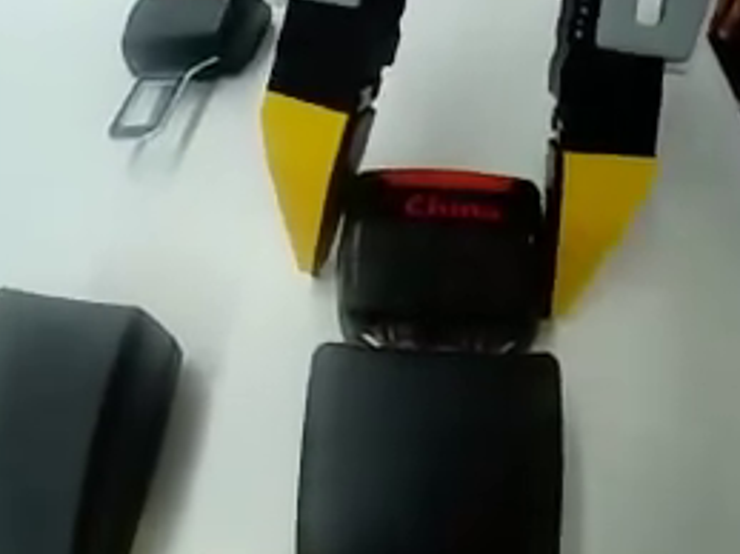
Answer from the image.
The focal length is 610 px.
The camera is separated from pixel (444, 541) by 9.6 cm.
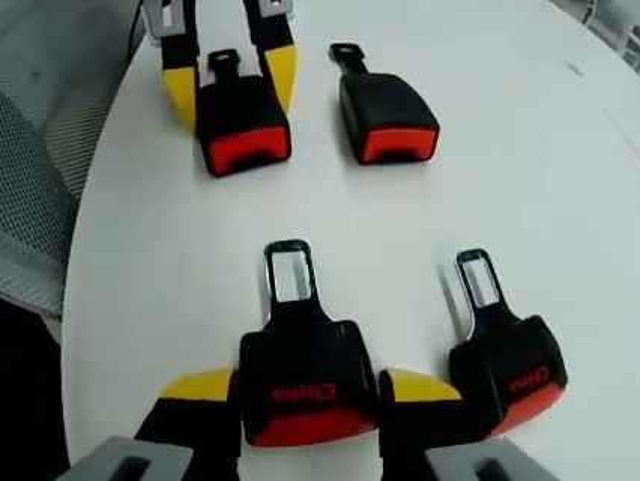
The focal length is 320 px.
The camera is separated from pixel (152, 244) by 15.5 cm.
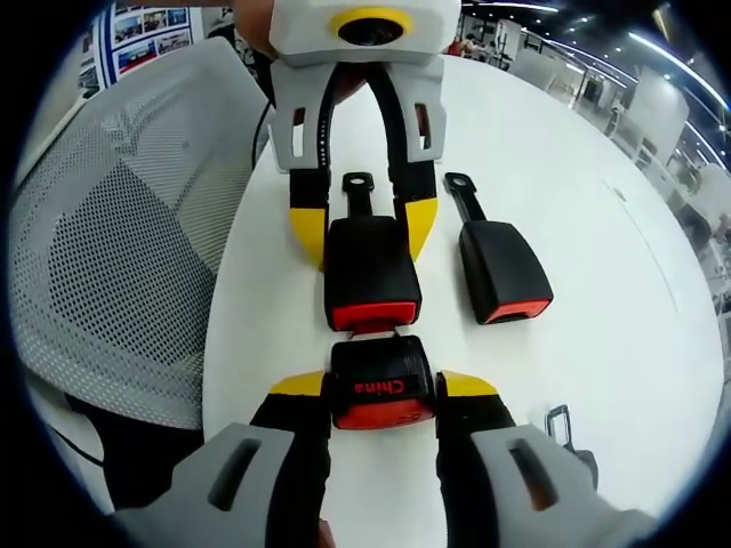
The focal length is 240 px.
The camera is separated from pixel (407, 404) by 9.8 cm.
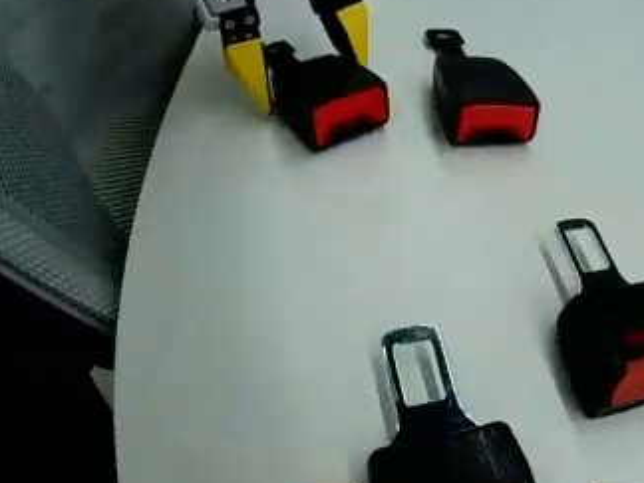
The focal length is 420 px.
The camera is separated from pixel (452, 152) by 22.9 cm.
